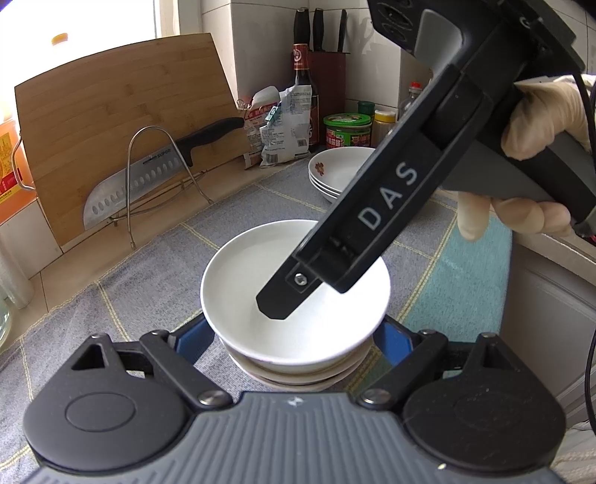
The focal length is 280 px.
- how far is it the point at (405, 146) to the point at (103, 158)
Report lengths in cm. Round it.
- 38 centimetres
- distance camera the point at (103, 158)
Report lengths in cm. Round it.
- 29 centimetres
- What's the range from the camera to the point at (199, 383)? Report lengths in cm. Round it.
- 7 centimetres
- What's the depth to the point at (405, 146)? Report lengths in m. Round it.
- 0.06 metres
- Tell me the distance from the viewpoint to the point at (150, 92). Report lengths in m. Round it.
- 0.33 metres
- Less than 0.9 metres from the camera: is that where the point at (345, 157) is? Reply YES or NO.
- YES
